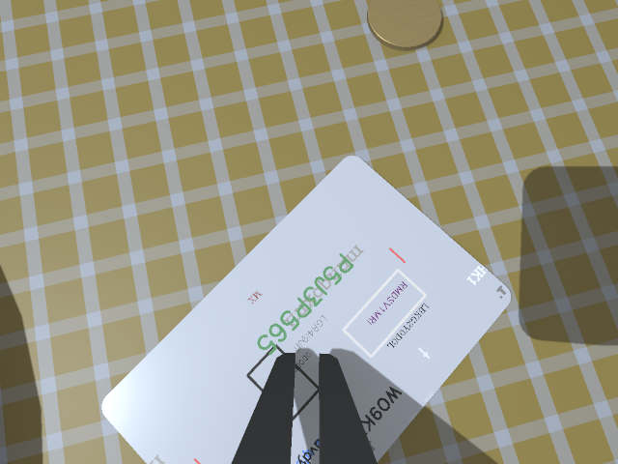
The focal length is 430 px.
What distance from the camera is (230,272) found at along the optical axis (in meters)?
0.104

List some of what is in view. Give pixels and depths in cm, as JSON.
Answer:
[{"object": "coin", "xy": [404, 22], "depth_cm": 11.9}, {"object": "card", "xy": [308, 303], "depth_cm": 10.2}]

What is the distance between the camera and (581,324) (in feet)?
0.337

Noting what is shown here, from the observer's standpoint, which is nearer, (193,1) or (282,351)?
(282,351)

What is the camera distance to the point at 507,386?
99 mm

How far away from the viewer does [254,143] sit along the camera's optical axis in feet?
0.368

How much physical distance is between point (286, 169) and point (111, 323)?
57mm

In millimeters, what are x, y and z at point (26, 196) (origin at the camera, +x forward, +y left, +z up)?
(108, 72, 9)

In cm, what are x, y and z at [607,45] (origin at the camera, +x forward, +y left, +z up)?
(12.0, -8.4, 5.2)

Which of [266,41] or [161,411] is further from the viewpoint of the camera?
[266,41]

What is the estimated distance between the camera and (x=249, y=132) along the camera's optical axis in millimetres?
113

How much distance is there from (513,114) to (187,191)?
0.089 metres

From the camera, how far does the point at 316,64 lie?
0.118 m

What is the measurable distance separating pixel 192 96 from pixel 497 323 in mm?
97

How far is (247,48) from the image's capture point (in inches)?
4.67

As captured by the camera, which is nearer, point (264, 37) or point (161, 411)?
point (161, 411)

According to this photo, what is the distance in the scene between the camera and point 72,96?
11.5 centimetres
